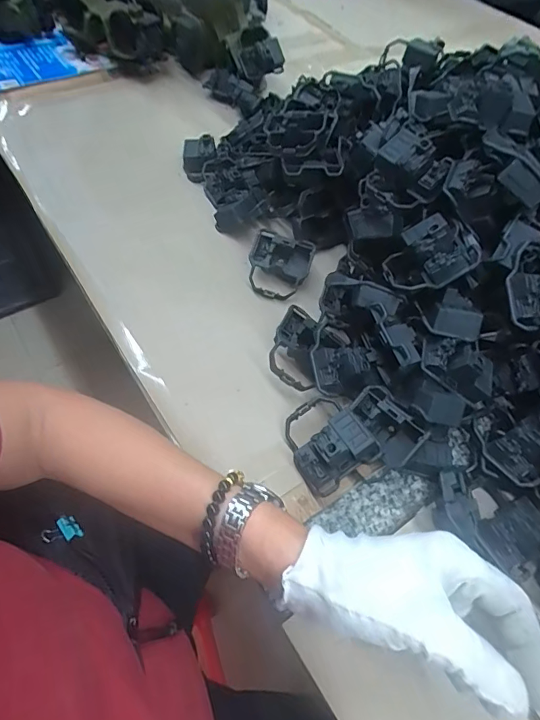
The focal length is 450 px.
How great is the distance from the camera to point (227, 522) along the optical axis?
0.27 meters

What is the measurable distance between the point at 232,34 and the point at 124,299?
516mm

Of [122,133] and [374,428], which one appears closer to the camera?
[374,428]

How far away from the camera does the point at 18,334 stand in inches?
52.93

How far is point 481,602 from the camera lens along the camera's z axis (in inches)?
9.31

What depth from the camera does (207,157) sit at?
0.62 metres

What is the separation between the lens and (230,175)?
22.88 inches

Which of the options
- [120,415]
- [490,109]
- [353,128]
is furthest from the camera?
[353,128]

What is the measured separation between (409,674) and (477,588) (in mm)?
141

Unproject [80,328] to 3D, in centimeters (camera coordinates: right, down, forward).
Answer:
(-59.4, -10.0, 140.8)

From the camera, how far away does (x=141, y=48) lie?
792 mm

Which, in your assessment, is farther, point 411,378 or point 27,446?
point 411,378

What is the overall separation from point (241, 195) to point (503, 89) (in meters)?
0.29

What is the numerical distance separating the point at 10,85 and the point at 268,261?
1.789ft

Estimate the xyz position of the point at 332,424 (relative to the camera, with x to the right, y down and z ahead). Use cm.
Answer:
(5.3, 5.5, 37.9)

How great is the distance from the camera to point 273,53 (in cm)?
73.1

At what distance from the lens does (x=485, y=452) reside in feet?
1.29

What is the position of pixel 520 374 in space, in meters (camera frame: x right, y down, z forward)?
(0.227, 0.014, 0.406)

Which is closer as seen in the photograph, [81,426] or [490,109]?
[81,426]

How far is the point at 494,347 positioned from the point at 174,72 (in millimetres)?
713

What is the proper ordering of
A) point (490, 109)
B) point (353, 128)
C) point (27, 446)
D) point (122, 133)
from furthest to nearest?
point (122, 133) → point (353, 128) → point (490, 109) → point (27, 446)

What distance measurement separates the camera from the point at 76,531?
35.3 cm

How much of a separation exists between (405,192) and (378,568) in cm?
33.7
